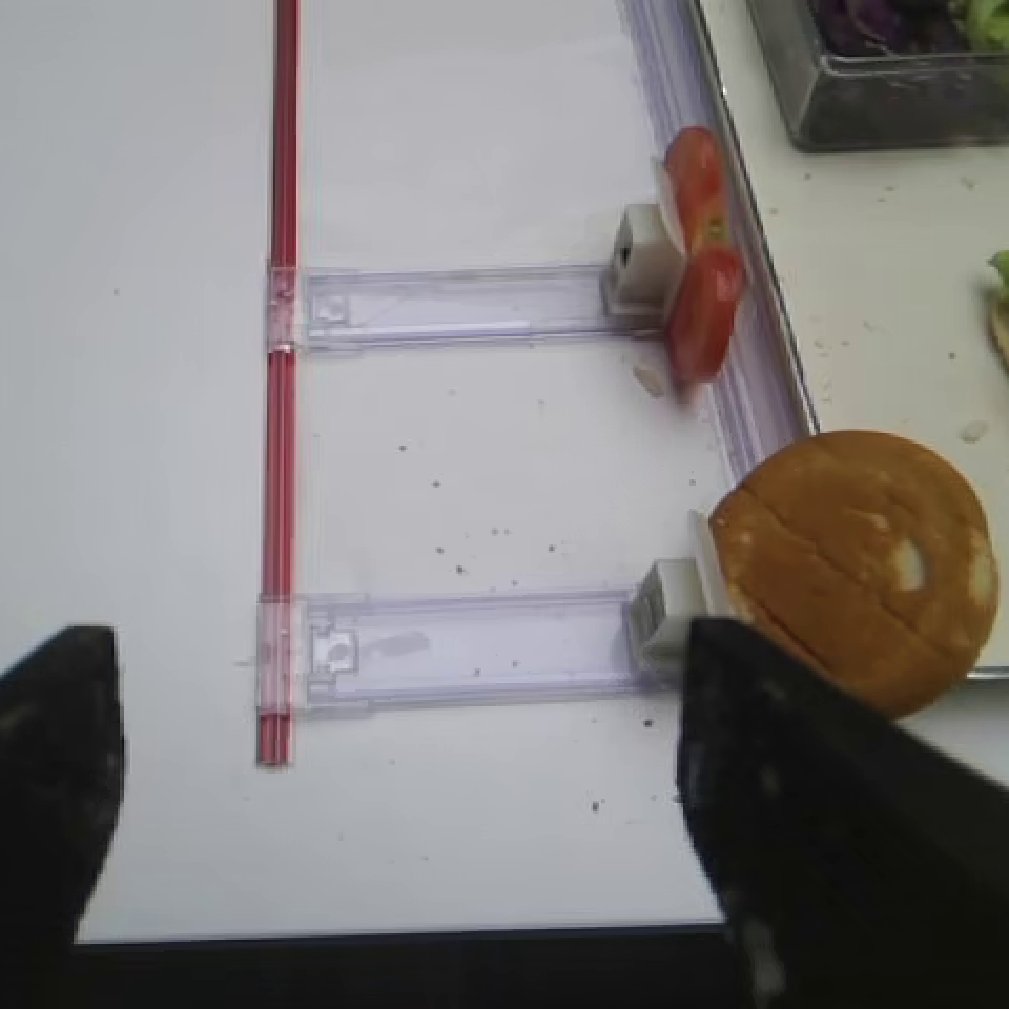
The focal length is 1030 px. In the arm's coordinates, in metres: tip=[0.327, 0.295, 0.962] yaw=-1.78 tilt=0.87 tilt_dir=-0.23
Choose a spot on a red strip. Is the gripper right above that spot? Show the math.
Red strip: pixel (278, 505)
Spot straight below the gripper: (382, 888)
Offset right in the picture ~ -0.036 m
Offset up in the picture ~ 0.126 m
Picture right, in the arm's axes = (cos(yaw), sin(yaw)) = (cos(-1.78), sin(-1.78)) = (-0.208, -0.978)
Picture up, in the arm's axes = (-sin(yaw), cos(yaw)) = (0.978, -0.208)
Move = offset right * picture right + offset up * picture up = -0.036 * (-0.208, -0.978) + 0.126 * (0.978, -0.208) = (0.131, 0.009) m
Goal = tip + move = (0.327, 0.295) + (0.131, 0.009) = (0.458, 0.304) m
Distance to move = sqrt(0.131**2 + 0.009**2) = 0.131 m
Lined up (within 0.02 m)? 0.131 >= 0.02, so no
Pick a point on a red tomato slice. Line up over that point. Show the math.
Red tomato slice: pixel (698, 331)
Spot straight below the gripper: (382, 888)
Offset right in the picture ~ 0.107 m
Offset up in the picture ~ 0.169 m
Picture right, in the arm's axes = (cos(yaw), sin(yaw)) = (cos(-1.78), sin(-1.78)) = (-0.208, -0.978)
Picture up, in the arm's axes = (-sin(yaw), cos(yaw)) = (0.978, -0.208)
Move = offset right * picture right + offset up * picture up = 0.107 * (-0.208, -0.978) + 0.169 * (0.978, -0.208) = (0.143, -0.140) m
Goal = tip + move = (0.327, 0.295) + (0.143, -0.140) = (0.470, 0.155) m
Distance to move = sqrt(0.143**2 + (-0.140)**2) = 0.200 m
Already lined up (within 0.02 m)? 0.200 >= 0.02, so no
